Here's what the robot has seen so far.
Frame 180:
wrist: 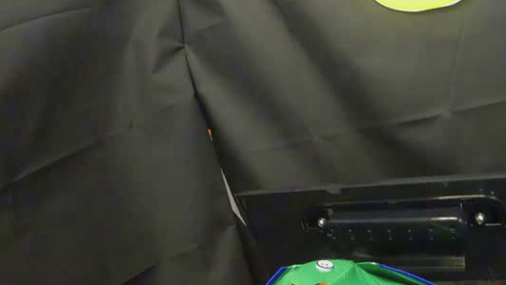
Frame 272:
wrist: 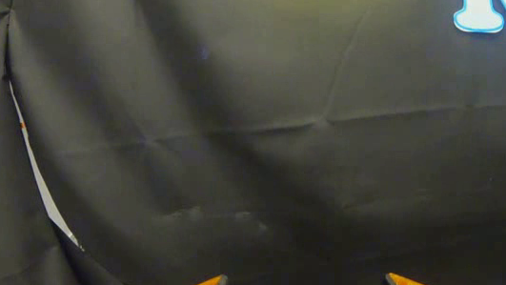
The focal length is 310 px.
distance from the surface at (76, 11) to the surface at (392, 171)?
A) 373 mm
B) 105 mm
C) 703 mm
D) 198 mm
C
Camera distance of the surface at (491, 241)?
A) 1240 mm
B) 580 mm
B
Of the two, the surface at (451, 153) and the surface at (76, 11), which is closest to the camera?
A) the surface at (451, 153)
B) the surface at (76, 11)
B
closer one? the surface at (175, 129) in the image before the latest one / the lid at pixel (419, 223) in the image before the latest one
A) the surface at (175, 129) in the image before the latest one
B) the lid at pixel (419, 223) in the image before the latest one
B
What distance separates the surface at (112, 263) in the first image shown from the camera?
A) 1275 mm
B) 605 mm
B
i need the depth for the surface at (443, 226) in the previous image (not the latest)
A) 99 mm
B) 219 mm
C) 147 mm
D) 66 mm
B
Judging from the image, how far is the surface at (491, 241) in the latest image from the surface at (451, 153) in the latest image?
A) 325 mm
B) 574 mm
A
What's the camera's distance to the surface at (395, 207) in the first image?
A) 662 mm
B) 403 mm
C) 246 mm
C
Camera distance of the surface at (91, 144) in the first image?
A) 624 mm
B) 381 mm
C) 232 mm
A
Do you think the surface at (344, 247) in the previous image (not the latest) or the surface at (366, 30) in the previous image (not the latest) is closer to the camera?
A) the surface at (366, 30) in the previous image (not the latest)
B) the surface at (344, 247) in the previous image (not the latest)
B
